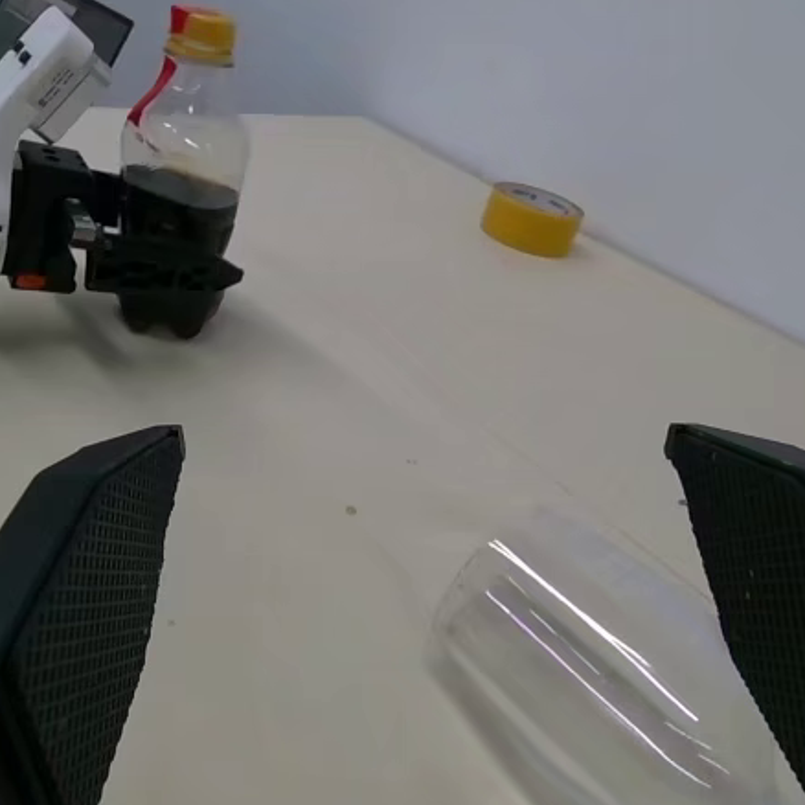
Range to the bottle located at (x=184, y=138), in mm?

About 327 mm

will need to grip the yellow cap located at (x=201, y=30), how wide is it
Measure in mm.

About 26 mm

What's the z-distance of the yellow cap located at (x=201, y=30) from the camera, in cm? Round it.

About 31 cm

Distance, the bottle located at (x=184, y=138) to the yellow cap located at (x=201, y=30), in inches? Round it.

About 2 in

